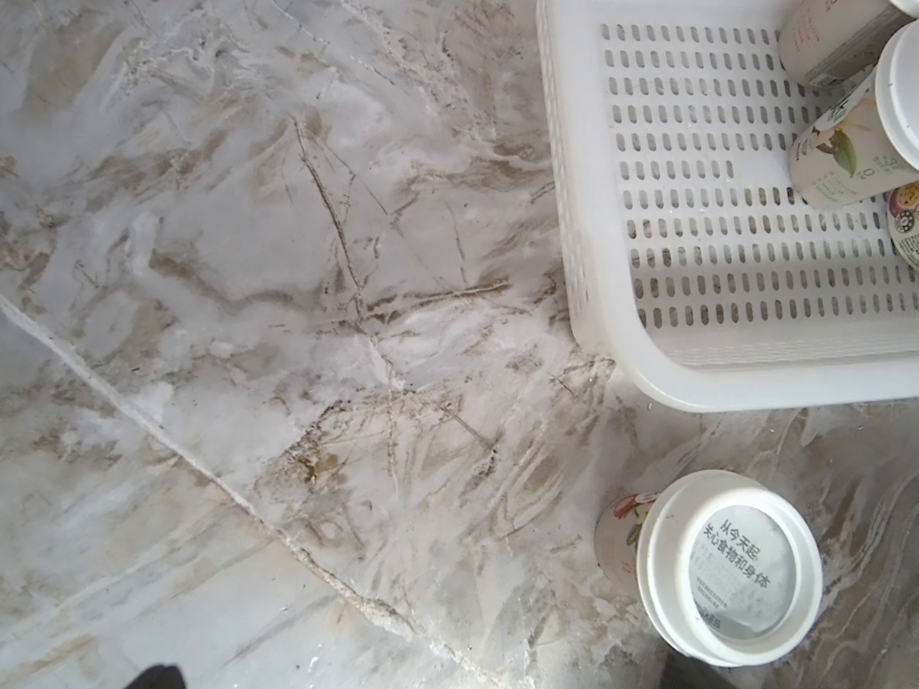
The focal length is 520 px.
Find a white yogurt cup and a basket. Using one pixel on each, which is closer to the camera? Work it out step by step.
White yogurt cup: pixel (729, 572), depth ≈ 20.8 cm
Basket: pixel (750, 299), depth ≈ 29.3 cm
Compare the depths: 20.8 < 29.3
Closer to the camera: white yogurt cup
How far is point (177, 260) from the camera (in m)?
0.252
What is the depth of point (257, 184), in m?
0.262
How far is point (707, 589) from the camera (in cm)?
20.7
